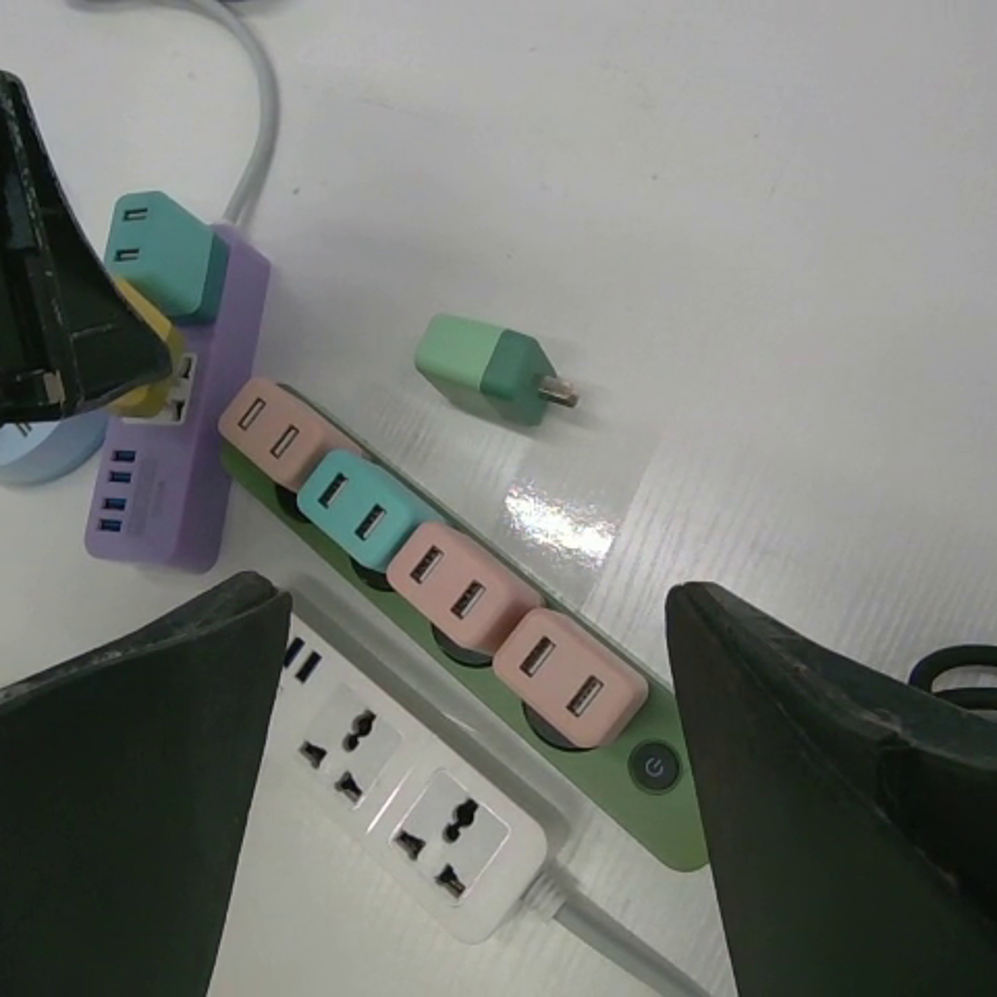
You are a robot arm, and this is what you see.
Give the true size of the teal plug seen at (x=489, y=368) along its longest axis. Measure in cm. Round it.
6 cm
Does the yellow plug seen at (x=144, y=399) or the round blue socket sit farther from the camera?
the round blue socket
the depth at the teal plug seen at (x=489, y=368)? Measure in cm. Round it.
31 cm
